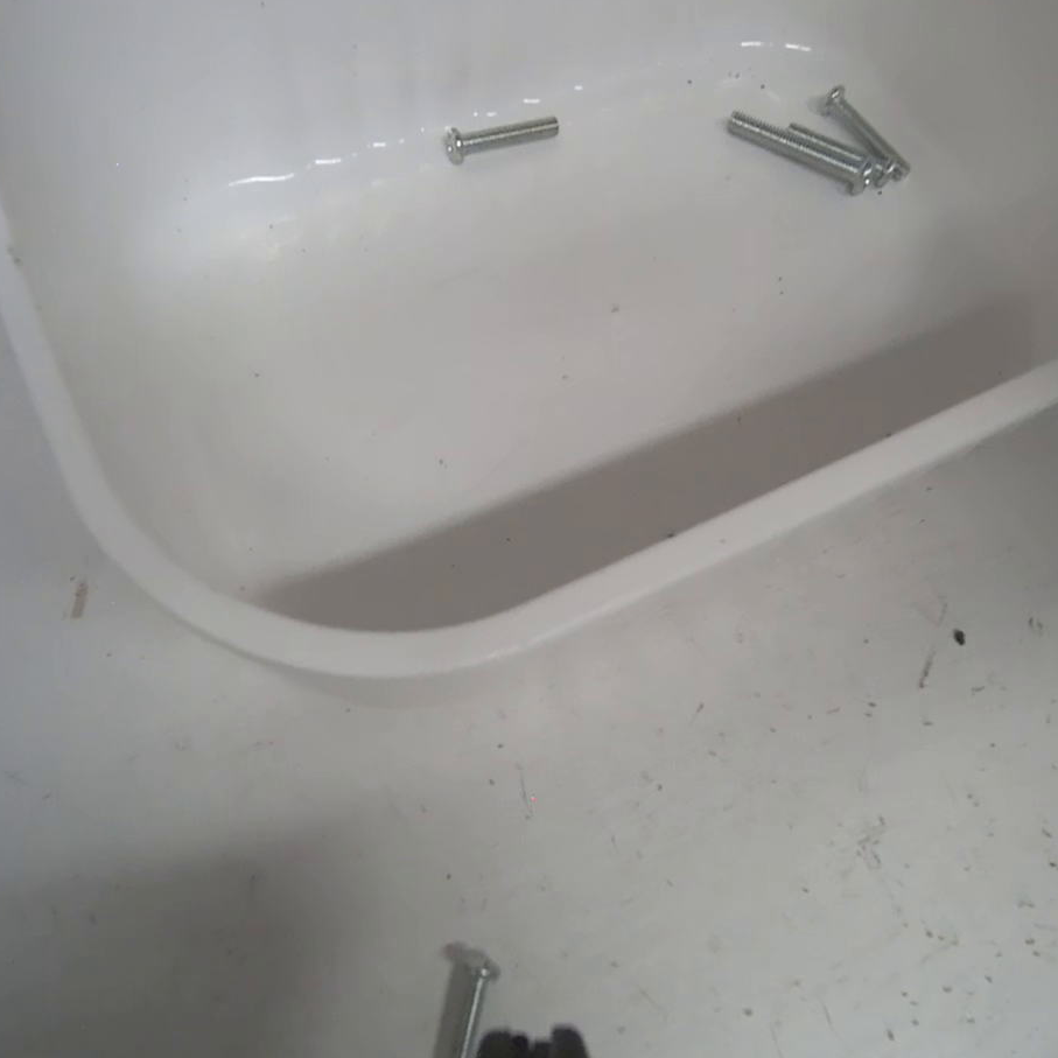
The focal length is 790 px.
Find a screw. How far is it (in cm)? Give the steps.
Position in the image: (526, 131)
Edges: (445, 147), (557, 133)
Span in pixels = sqrt((557 - 445)^2 + (147 - 133)^2) = 113 px
Real span ≈ 3.3 cm
Depth = focal length * real span / span in pixels = 790 * 3.3 / 113 = 23.1 cm
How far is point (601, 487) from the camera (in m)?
0.188
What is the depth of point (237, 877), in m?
0.153
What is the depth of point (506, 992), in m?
0.151
